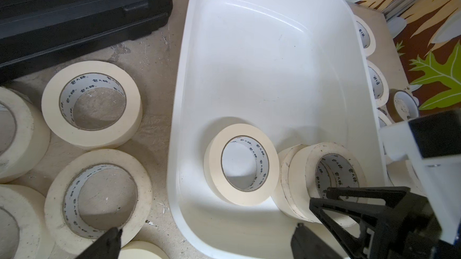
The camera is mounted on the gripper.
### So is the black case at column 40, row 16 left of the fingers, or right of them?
left

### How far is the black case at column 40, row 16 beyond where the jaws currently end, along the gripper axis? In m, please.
0.186

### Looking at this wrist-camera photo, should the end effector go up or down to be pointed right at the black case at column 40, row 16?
up

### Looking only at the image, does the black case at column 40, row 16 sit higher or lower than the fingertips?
higher

